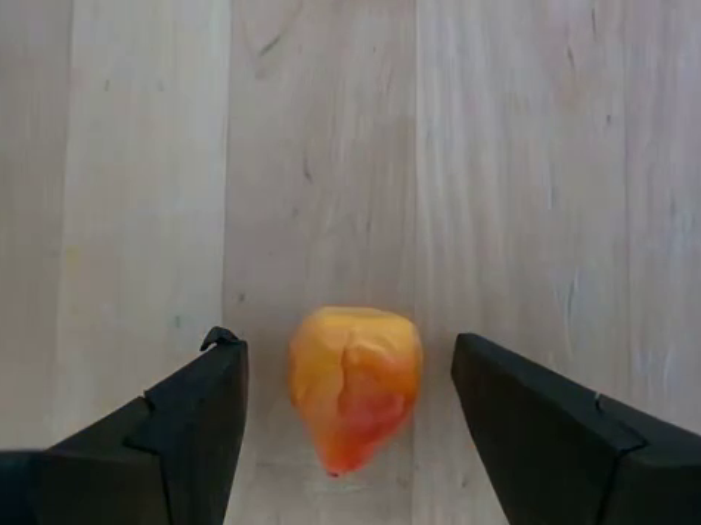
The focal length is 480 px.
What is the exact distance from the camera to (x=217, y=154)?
0.385 feet

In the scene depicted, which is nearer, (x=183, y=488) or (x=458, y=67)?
(x=183, y=488)

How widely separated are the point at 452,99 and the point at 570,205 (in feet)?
0.116

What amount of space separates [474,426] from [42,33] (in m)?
0.150

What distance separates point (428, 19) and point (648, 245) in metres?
0.070

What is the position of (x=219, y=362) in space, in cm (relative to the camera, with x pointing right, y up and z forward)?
(-2.4, -1.8, 8.6)

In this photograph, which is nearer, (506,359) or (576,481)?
(576,481)

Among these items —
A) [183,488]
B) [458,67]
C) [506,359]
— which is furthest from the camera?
[458,67]

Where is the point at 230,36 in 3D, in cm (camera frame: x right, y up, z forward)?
(-3.1, 5.8, 12.0)

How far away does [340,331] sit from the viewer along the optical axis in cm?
8.9

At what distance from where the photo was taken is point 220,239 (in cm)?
11.6

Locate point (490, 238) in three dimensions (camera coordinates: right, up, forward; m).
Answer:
(0.031, 0.005, 0.109)

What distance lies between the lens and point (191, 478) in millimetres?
67

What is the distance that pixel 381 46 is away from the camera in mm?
116

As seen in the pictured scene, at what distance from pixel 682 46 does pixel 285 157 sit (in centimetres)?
9.0

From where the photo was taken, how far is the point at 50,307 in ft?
0.389

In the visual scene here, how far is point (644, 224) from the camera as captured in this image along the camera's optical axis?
10.7 centimetres

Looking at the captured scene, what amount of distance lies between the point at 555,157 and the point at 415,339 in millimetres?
52

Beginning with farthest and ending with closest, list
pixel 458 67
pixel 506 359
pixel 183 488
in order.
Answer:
pixel 458 67
pixel 506 359
pixel 183 488

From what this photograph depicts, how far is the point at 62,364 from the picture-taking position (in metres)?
0.117

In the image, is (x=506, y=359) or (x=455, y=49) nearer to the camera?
(x=506, y=359)

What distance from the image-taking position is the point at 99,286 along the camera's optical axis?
4.64 inches

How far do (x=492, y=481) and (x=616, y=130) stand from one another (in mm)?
78
